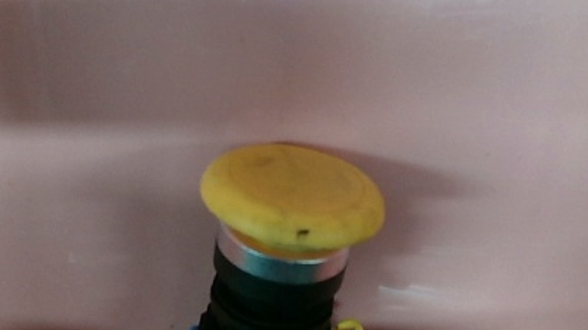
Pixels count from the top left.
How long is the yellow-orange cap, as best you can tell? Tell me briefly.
About 4.3 cm.
